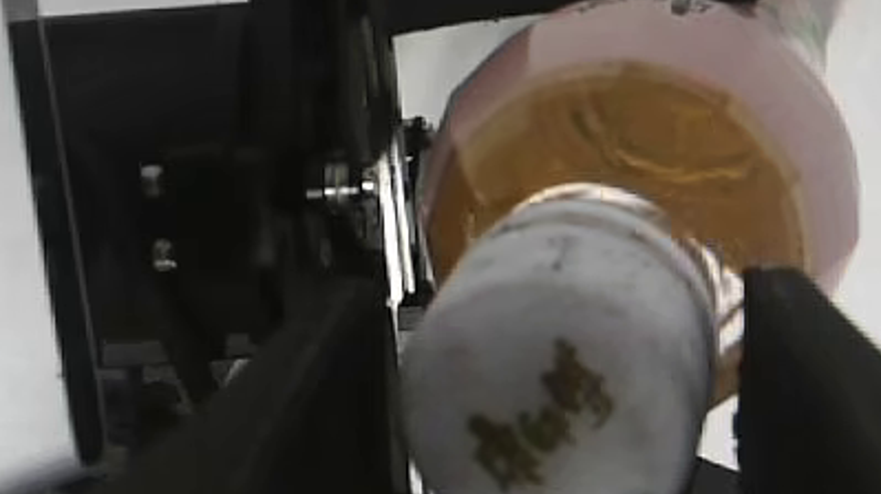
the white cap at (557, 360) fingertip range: 29 mm.
